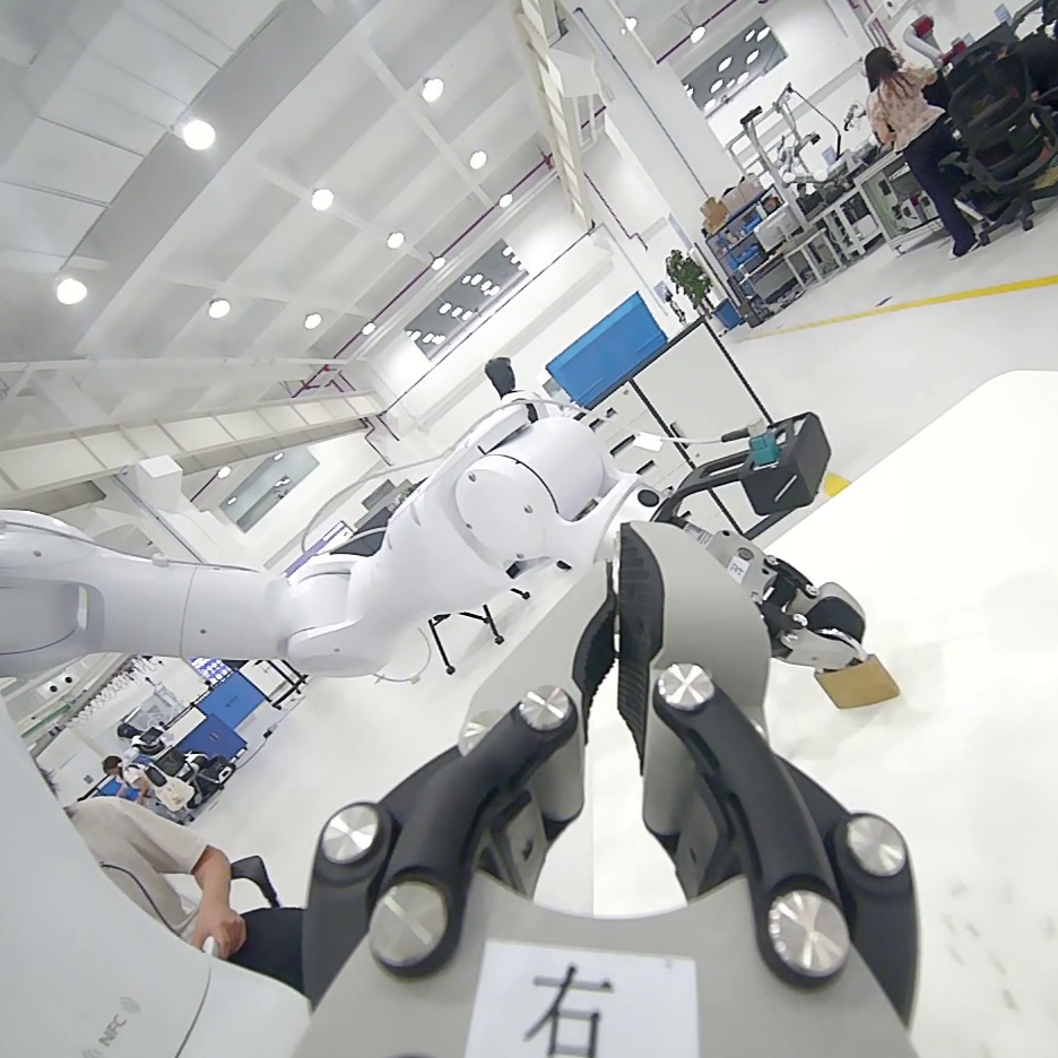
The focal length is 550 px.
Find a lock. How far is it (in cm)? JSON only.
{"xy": [859, 677], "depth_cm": 35.2}
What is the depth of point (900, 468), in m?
0.555
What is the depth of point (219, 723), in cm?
426.9
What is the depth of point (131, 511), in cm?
422.0
